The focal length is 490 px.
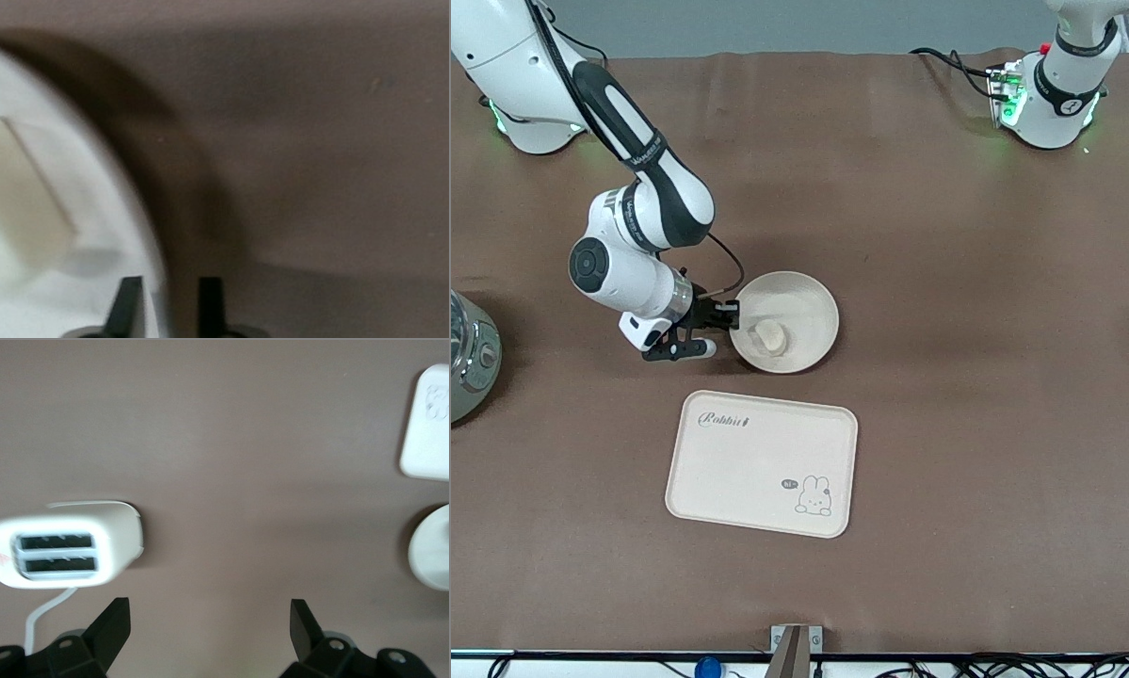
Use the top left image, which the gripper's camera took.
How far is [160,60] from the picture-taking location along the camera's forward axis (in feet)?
0.511

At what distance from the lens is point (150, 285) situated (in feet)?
0.517

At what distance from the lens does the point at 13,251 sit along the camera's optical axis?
0.592 feet

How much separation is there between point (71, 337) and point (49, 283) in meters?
0.061

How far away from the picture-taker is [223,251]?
0.553 feet

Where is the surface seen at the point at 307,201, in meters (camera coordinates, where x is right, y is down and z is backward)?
(0.025, 0.010, -0.153)

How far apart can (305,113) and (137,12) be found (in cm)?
6.2

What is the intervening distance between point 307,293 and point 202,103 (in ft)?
0.228

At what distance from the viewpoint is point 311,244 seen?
15.7 cm

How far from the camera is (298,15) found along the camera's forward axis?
136mm

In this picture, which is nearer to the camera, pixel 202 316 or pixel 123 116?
pixel 202 316

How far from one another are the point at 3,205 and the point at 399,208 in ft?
0.442

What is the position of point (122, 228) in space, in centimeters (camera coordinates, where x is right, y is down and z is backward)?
(-3.5, 2.0, -16.7)

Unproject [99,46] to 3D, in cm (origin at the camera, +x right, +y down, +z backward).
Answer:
(-4.2, -4.1, -16.2)

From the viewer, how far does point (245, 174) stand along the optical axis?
158mm

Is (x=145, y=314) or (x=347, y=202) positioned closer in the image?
(x=347, y=202)

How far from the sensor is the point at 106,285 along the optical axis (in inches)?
6.90

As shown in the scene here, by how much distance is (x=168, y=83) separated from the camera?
157mm

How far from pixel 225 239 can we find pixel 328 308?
0.039 meters

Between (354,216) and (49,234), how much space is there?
10.5 cm

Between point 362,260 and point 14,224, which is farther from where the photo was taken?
point 14,224
